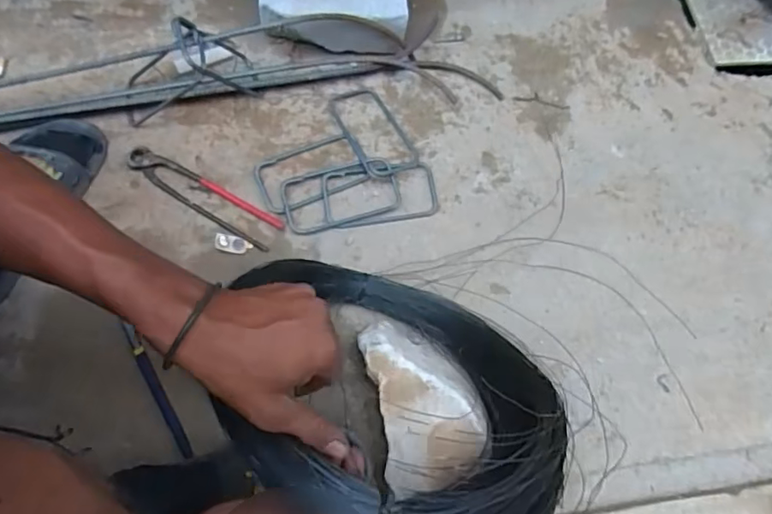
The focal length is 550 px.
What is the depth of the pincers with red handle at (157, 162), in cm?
68.0
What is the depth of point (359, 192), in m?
0.682
